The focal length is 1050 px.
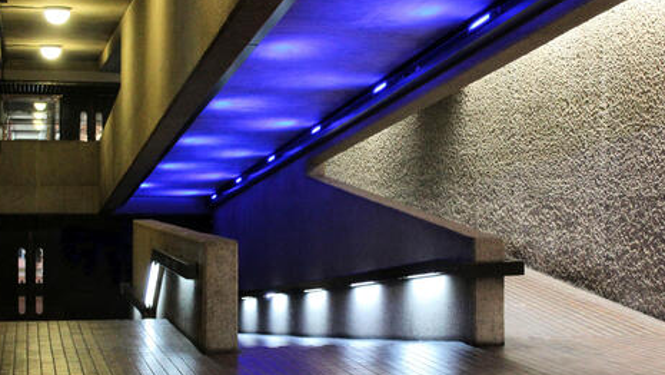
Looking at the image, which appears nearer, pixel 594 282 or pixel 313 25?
pixel 313 25

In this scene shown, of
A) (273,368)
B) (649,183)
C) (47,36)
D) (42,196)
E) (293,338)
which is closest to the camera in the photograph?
(273,368)

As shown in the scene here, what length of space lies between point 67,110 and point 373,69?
17.9 meters

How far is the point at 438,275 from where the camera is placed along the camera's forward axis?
9.10 m

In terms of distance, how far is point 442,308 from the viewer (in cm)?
907

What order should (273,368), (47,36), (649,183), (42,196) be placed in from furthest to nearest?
(42,196)
(47,36)
(649,183)
(273,368)

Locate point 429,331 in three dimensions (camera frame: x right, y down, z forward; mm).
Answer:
(851, 1258, 9274)

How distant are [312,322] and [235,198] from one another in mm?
6507

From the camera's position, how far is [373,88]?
11.1 m

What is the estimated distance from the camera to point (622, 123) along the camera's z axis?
10584mm

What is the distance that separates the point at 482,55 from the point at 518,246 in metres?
4.52

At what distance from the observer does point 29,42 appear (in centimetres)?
2025

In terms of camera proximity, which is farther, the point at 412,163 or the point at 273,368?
the point at 412,163

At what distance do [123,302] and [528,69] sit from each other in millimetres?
15924

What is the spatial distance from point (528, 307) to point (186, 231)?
3.48 meters

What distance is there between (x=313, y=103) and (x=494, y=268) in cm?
412

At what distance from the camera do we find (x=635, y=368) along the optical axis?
7.65m

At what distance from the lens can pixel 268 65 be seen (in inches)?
389

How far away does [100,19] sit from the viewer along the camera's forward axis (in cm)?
1756

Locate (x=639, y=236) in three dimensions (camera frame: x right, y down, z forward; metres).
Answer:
(2.98, 0.48, 10.27)

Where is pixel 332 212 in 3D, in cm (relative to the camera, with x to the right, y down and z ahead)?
(0, 32, 1348)

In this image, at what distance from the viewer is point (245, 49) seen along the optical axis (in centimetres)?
880

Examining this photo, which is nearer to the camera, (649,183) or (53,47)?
(649,183)
